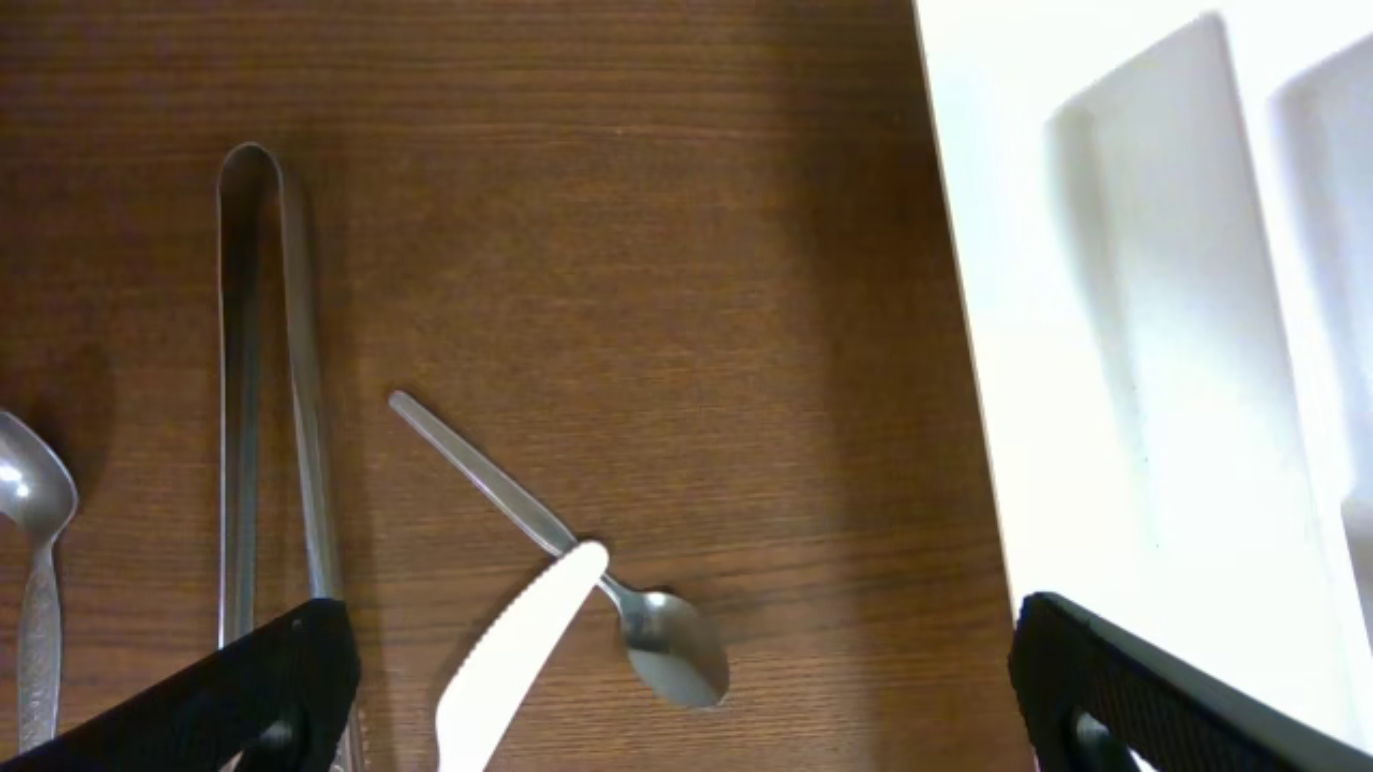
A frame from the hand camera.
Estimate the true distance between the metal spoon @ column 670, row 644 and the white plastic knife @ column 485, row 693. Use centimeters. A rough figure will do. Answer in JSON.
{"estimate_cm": 6}
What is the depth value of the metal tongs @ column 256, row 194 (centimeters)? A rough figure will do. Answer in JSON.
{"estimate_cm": 23}
